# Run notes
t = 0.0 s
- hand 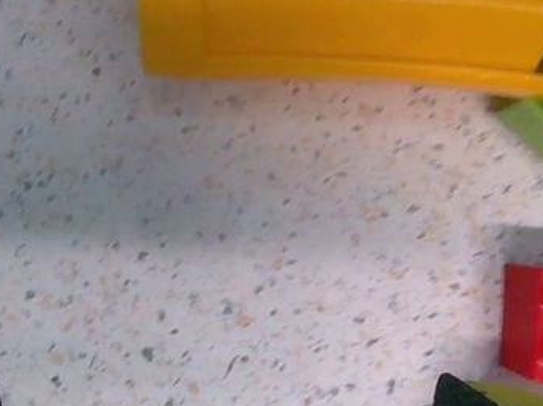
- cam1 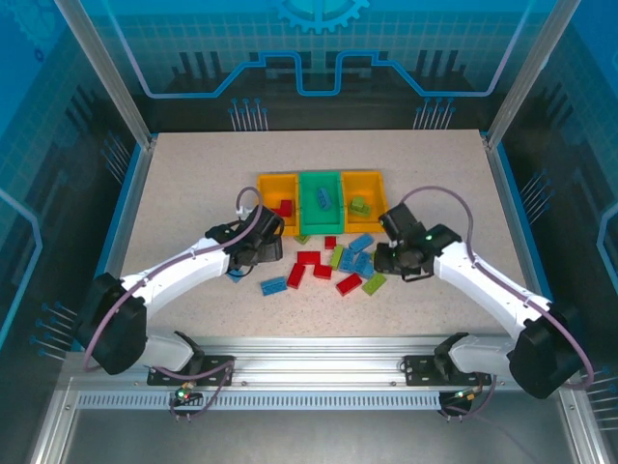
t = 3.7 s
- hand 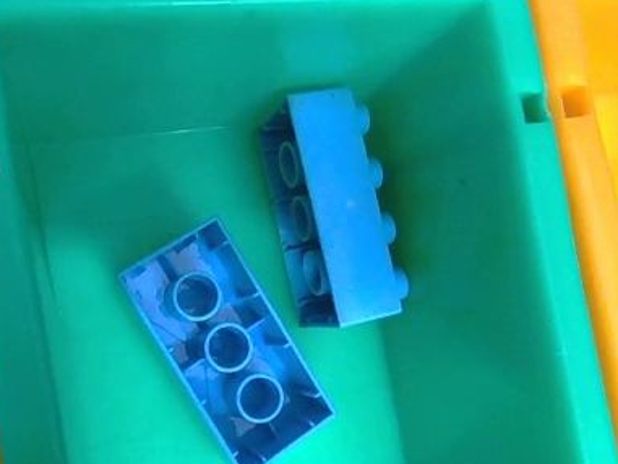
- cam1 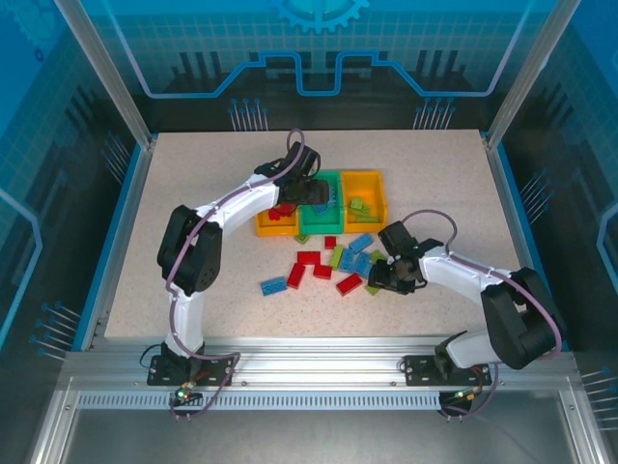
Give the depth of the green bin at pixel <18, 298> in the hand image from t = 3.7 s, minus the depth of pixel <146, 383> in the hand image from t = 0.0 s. -3.2 inches.
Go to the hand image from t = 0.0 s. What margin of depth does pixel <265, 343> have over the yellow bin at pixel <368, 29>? 1.2 inches.
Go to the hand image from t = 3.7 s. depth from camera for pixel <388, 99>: 7.2 inches.
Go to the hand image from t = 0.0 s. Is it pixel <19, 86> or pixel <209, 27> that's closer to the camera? Pixel <209, 27>.
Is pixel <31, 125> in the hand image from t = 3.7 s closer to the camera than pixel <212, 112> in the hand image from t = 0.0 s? Yes.
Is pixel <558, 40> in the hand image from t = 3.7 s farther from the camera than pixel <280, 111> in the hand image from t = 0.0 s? No.
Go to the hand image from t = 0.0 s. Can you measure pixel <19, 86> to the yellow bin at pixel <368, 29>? 4.0 inches.
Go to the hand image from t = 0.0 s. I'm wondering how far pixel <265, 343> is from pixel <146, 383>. 1.4 inches.
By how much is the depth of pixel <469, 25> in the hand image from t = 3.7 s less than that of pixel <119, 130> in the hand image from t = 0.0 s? 1.3 inches.
